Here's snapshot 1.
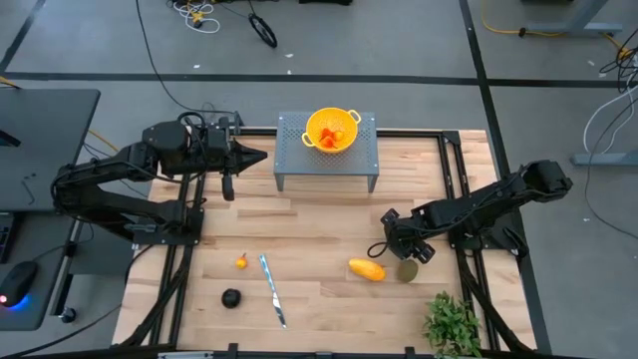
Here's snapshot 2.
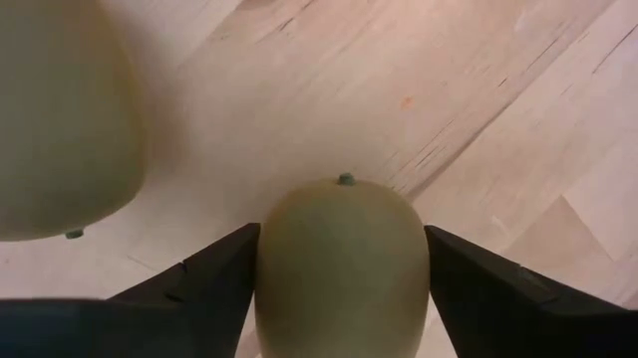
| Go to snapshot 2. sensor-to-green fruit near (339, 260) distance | 8 cm. |
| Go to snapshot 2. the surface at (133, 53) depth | 10 cm. |
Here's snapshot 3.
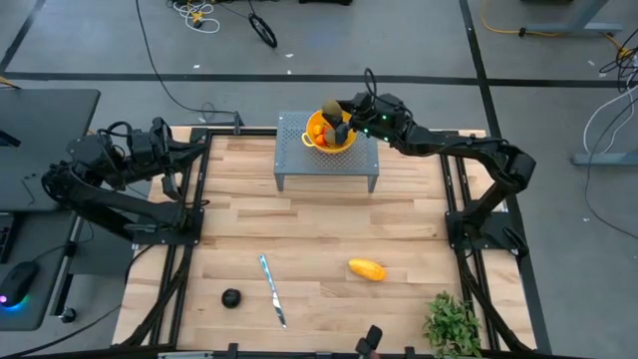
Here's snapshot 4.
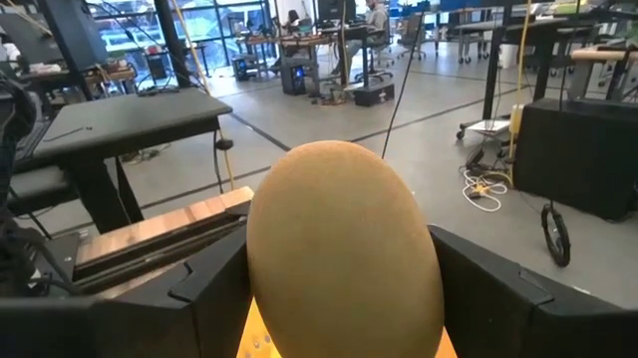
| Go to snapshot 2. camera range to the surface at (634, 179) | 14 cm. |
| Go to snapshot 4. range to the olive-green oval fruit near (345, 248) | 8 cm. |
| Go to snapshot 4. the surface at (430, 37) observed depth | 592 cm. |
